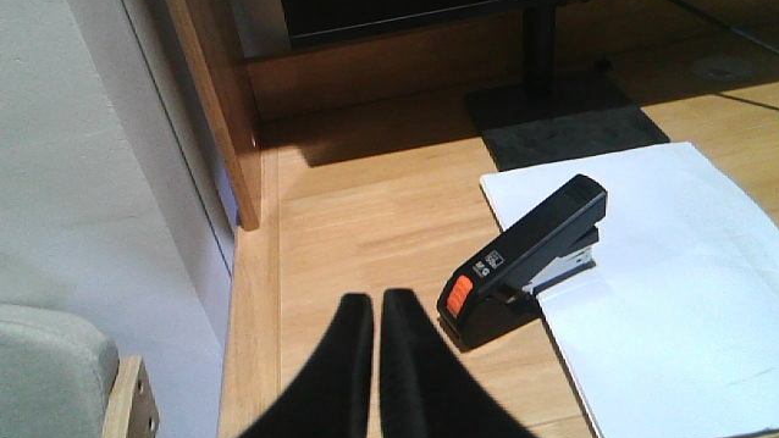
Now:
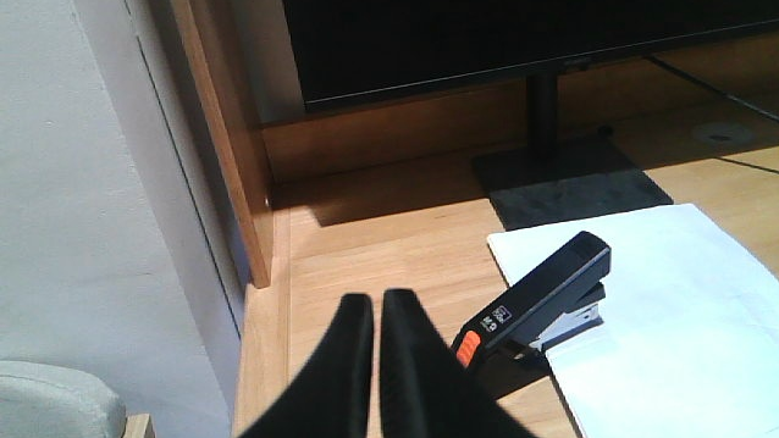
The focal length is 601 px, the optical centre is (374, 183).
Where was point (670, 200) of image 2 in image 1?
[667, 139]
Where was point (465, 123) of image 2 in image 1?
[459, 58]
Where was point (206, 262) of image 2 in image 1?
[193, 204]
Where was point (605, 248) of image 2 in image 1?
[601, 192]
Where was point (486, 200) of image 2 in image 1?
[479, 139]
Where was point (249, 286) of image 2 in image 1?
[238, 228]
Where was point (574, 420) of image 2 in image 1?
[564, 362]
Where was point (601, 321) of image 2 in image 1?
[593, 264]
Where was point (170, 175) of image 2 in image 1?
[151, 115]
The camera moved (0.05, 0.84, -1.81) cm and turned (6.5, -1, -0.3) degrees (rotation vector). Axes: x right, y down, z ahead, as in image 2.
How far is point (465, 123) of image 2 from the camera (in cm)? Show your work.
Match in image 1: (459, 58)
Lens distortion: small
Without the rotation = (459, 58) rotated by (-6.5, 1, 0.3) degrees = (469, 128)
Disparity in y = 128 - 123 = 5 px, too small to triangulate
Depth ≈ 78.3 cm
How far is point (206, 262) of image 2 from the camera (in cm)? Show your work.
Match in image 1: (193, 204)
Lens distortion: small
Without the rotation = (193, 204) rotated by (-6.5, 1, 0.3) degrees = (202, 272)
Disparity in y = 272 - 262 = 10 px
Pixels from centre = 272 - 183 = 89 px
Depth = (focal length · move down - pixels from centre · move ahead) / disparity = (601 · 0.84 - 89 · (-1.81)) / 10 = (504.84 - (-161.09)) / 10 = 665.93 / 10 = 66.6 cm
